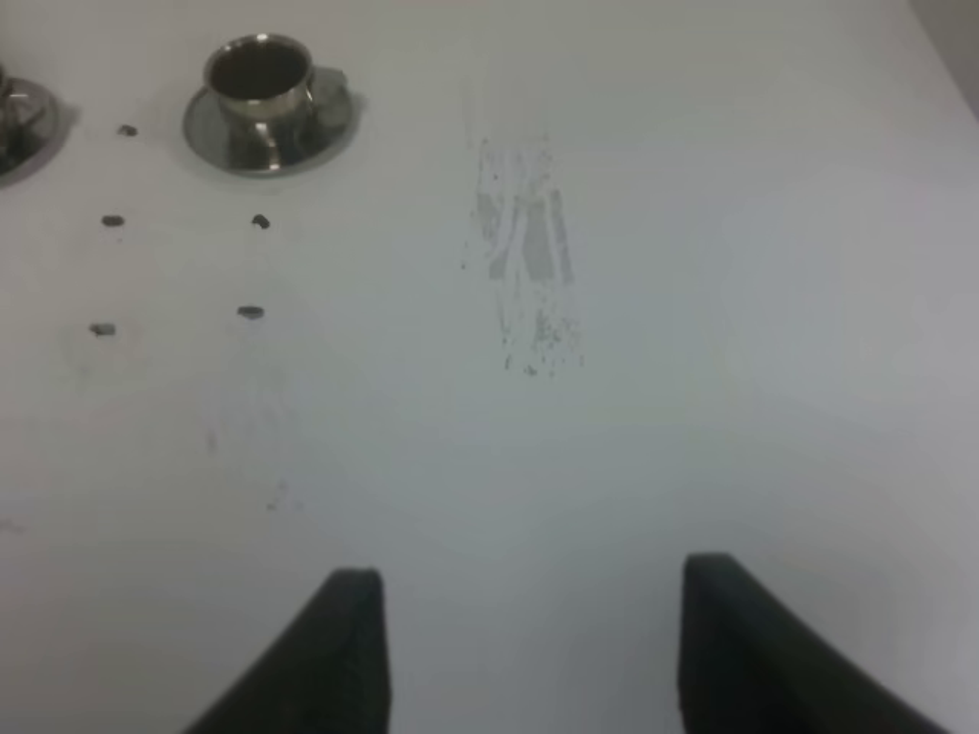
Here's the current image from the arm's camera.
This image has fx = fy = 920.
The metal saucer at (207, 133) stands 0.7 inches high.
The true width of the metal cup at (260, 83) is 2.1 inches.
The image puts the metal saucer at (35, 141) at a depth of 20.4 inches.
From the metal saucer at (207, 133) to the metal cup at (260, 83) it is 1.6 inches.
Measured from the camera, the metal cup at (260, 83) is 20.1 inches away.
